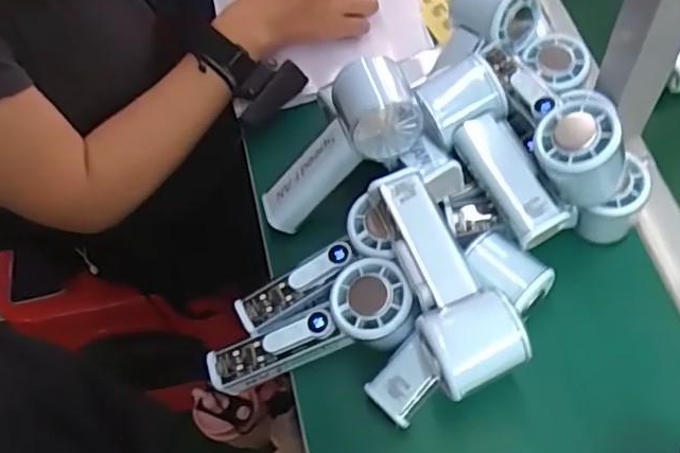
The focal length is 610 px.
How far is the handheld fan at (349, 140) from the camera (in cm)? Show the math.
Edge pixels: (389, 58), (283, 233)
True size ~ 15.7 cm
Apparent size = sqrt((389 - 283)**2 + (233 - 58)**2) = 205 px
Distance = focal length * true size / apparent size = 610 * 15.7 / 205 = 46.7 cm
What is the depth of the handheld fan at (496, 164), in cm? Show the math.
Edge pixels: (440, 70), (540, 244)
True size ~ 15.0 cm
Apparent size = sqrt((540 - 440)**2 + (244 - 70)**2) = 201 px
Distance = focal length * true size / apparent size = 610 * 15.0 / 201 = 45.5 cm
